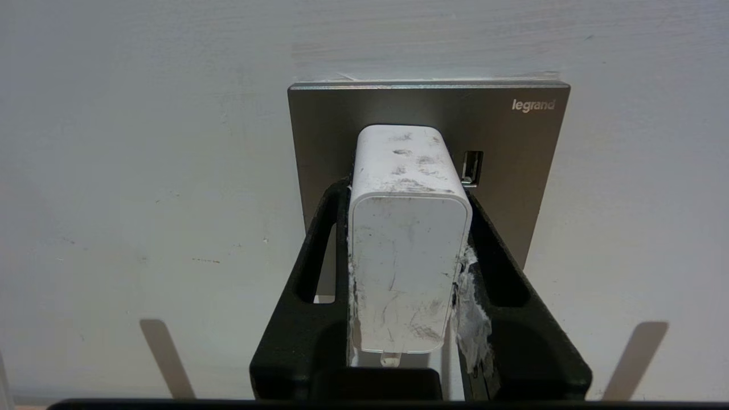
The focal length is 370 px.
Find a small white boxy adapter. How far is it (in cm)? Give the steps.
Position in the image: (406, 245)
Edges: (348, 244), (465, 247)
Apparent span = √((465 − 348)² + (247 − 244)²) = 117 px
Real span ≈ 3.0 cm
Distance from the camera = focal length × real span / apparent span = 370 × 3.0 / 117 = 9.5 cm
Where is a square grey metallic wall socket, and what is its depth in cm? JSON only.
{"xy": [512, 171], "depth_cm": 12.1}
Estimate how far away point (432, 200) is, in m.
0.089
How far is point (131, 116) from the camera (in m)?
0.127
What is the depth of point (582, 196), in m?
0.135
